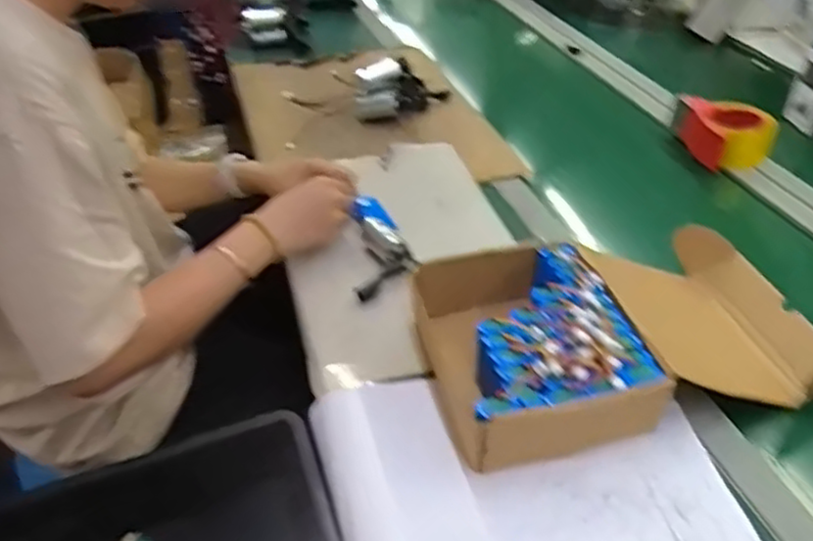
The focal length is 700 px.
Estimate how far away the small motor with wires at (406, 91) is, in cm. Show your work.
Opposite edges: (356, 116), (449, 90)
Physical span ~ 15.7 cm
Span in pixels = sqrt((449 - 356)**2 + (116 - 90)**2) = 97 px
Depth = focal length * physical span / span in pixels = 700 * 15.7 / 97 = 113.3 cm
